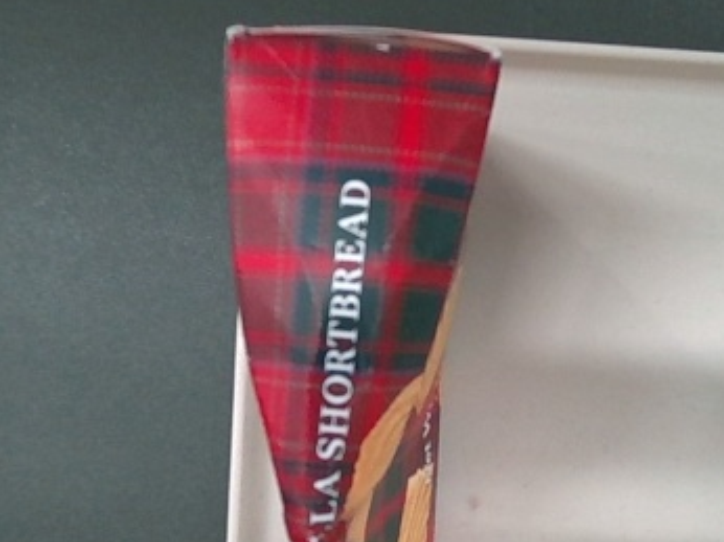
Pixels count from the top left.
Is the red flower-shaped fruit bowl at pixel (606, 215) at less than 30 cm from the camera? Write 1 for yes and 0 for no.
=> I can't tell, because I don't see any red flower-shaped fruit bowl.
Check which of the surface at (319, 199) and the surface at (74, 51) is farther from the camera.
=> The surface at (74, 51).
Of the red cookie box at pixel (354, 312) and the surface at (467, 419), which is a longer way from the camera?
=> The surface at (467, 419).
